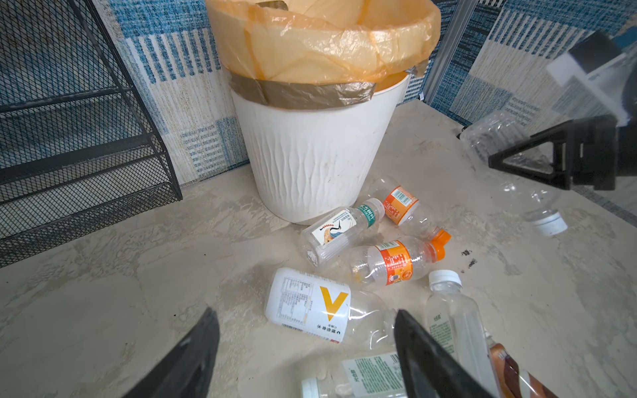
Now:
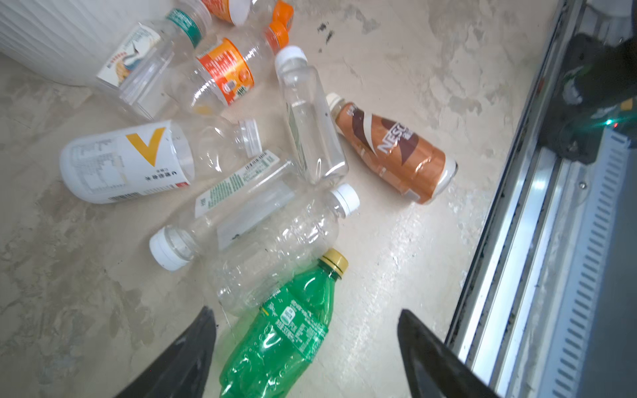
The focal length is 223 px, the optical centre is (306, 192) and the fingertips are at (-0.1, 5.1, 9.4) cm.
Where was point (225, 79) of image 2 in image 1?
[393, 273]
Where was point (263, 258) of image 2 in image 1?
out of view
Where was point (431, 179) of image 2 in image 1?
out of view
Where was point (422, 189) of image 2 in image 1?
out of view
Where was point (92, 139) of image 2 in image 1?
[298, 277]
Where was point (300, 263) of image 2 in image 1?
out of view
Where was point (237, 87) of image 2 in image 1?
[397, 280]
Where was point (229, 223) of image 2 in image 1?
out of view
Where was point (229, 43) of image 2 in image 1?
[404, 249]
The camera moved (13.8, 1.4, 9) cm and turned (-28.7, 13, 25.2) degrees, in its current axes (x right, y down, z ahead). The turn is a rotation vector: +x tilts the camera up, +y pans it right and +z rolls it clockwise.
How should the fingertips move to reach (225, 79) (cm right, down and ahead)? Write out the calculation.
In image 1: (393, 273)
Lens distortion: small
Corrected for the turn = (393, 273) rotated by (28.7, -13, -25.2) degrees = (338, 129)
Disparity in x = 338 - 225 = 113 px
Pixels from centre = 338 - 306 = 32 px
Depth = (focal length * move right - pixels from centre * move ahead) / disparity = (223 * 13.8 - 32 * 9) / 113 = (3077.4 - 288) / 113 = 2789.4 / 113 = 24.7 cm
Right of the camera ~ -8.9 cm
Down from the camera ~ -11.7 cm
From the fingertips = (right, down, depth) - fingertips = (-8.9, -11.7, 24.7) - (-0.1, 5.1, 9.4) = (-8.8, -16.8, 15.3) cm
Between the fingers? no
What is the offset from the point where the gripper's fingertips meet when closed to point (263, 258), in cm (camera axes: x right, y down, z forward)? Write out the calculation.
In image 1: out of view, so can't triangulate
Depth by eye ~ 20.2 cm
Right of the camera ~ -3.9 cm
Down from the camera ~ 5.6 cm
From the fingertips = (right, down, depth) - fingertips = (-3.9, 5.6, 20.2) - (-0.1, 5.1, 9.4) = (-3.8, 0.5, 10.8) cm
Between the fingers? no
